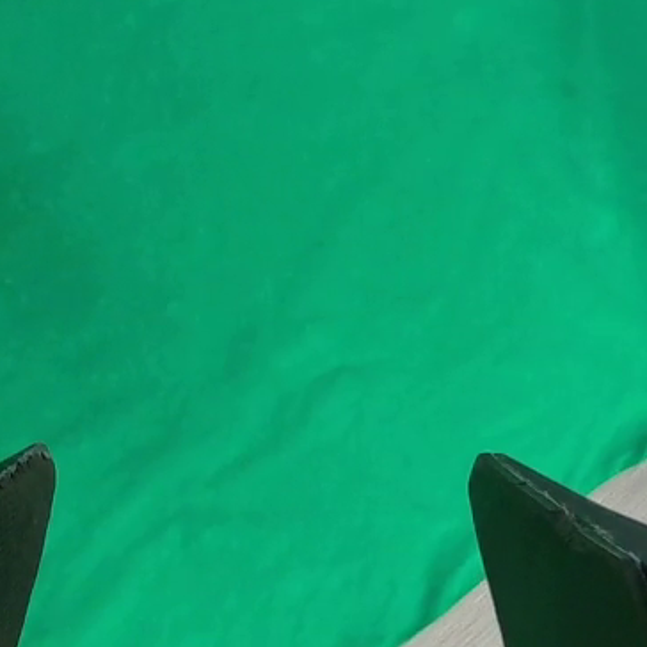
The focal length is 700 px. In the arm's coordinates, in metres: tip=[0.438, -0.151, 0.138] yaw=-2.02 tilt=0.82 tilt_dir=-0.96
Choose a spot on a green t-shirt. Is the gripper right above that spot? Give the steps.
Green t-shirt: at (274, 230)
Where the gripper would land: (114, 367)
Gap right in the picture: about 0.065 m
Gap up in the picture: about 0.049 m
Picture right, in the arm's axes = (cos(yaw), sin(yaw)) = (cos(-2.02), sin(-2.02)) = (-0.434, -0.901)
Picture up, in the arm's axes = (-sin(yaw), cos(yaw)) = (0.901, -0.434)
Move = gap right * picture right + gap up * picture up = 0.065 * (-0.434, -0.901) + 0.049 * (0.901, -0.434) = (0.016, -0.080) m
Target = tip + move = (0.438, -0.151) + (0.016, -0.080) = (0.454, -0.231) m
Length of the move = sqrt(0.016^2 + (-0.080)^2) = 0.082 m
Lined up (within 0.02 m)? 0.082 >= 0.02, so no
